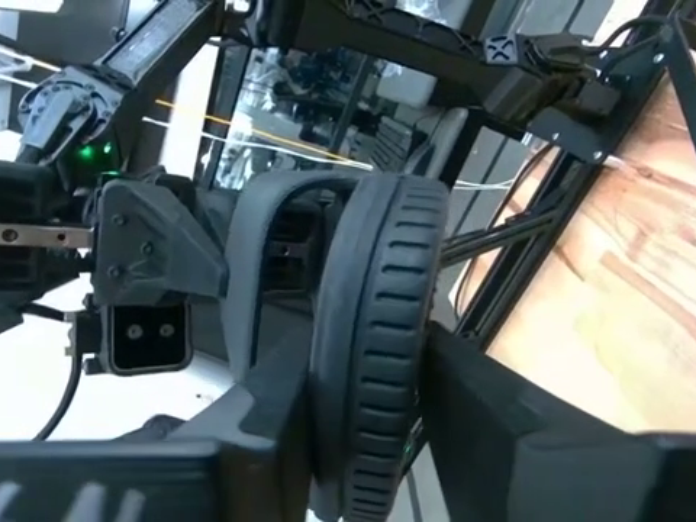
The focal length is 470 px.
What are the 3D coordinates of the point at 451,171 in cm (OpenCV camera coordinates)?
(20.9, -18.1, 96.5)

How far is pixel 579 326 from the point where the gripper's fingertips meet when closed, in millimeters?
476

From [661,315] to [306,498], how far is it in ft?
1.449

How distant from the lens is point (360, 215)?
0.288ft

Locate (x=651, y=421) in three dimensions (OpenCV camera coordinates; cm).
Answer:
(24.9, 13.2, 39.4)

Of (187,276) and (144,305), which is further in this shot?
(144,305)

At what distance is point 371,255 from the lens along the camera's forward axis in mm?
84

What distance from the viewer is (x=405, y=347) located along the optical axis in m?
0.081

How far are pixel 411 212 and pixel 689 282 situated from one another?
16.77 inches

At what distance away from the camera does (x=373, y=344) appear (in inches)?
3.22

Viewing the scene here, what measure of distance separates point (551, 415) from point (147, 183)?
0.207m

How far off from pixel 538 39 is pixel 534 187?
9.64 inches

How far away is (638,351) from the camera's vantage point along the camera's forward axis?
43.2cm

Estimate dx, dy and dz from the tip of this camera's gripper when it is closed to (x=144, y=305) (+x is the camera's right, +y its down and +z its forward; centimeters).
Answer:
(-11.3, 0.4, 13.3)

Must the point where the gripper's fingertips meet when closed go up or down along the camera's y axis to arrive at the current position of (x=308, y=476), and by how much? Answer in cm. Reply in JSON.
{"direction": "down", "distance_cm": 1.9}

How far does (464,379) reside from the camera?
77mm

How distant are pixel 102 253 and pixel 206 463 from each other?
20.8cm

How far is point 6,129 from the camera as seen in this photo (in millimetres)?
3153

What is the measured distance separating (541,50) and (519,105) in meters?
0.060

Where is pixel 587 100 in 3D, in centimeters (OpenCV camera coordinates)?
(26.8, -17.9, 53.6)

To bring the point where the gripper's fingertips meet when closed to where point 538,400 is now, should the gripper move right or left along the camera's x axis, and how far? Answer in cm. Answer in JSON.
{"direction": "right", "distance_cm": 2.2}

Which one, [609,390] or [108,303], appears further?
[609,390]

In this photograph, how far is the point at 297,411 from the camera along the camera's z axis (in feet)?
0.228

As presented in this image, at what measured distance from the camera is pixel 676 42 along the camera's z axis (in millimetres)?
244

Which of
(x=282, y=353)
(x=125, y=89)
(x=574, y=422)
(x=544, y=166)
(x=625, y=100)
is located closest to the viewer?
(x=574, y=422)

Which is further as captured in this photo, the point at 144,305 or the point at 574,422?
the point at 144,305

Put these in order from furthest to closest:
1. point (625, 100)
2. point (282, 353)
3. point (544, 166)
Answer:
1. point (544, 166)
2. point (625, 100)
3. point (282, 353)
